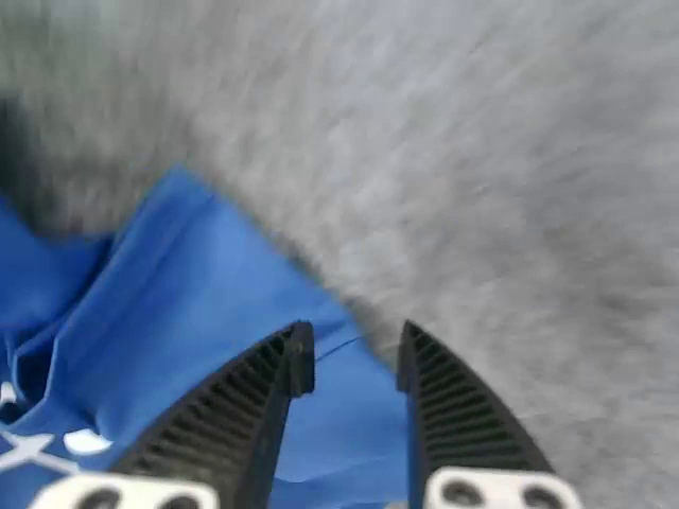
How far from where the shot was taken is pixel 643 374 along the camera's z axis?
0.714ft

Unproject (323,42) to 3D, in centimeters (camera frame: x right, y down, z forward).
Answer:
(-1.0, -8.3, 18.8)

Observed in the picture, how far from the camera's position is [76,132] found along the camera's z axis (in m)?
0.18

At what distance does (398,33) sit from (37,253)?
16.1 centimetres

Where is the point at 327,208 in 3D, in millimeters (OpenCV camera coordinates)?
(-9, -19, 195)

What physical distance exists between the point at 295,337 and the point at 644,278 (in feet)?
0.56

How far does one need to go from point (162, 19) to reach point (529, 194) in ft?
0.53

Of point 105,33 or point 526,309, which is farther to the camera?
point 526,309

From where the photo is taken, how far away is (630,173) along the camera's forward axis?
0.671 ft

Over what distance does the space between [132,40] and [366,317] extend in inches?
5.57

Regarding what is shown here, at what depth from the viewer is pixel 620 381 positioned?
0.22 meters

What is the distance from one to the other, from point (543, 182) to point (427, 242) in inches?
2.17

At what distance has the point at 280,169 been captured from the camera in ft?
0.63

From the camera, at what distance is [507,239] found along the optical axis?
203 millimetres

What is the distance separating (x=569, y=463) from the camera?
0.722ft

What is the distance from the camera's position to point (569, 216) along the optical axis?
0.670ft

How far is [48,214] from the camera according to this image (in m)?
0.19

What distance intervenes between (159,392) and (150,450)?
0.407 feet

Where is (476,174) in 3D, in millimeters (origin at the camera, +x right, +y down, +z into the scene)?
(53, -33, 199)
